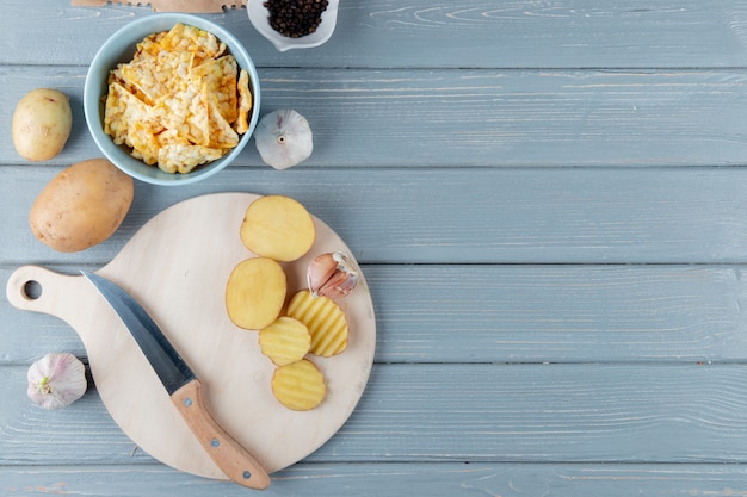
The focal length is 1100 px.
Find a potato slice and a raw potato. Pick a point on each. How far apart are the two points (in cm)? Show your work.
Potato slice: at (278, 228), depth ~ 94.7 cm
Raw potato: at (81, 205), depth ~ 91.3 cm
Offset in the image plane ~ 16.2 cm
Depth offset = 94.7 - 91.3 = 3.4 cm
Distance = sqrt(offset in the image plane**2 + depth offset**2) = sqrt(16.2**2 + 3.4**2) = 16.6 cm
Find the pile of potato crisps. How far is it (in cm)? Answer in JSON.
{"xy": [178, 100], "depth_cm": 89.5}
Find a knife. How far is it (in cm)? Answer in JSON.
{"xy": [181, 387], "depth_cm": 94.1}
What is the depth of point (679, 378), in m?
1.00
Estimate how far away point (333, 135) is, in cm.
98.9
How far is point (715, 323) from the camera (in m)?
1.00
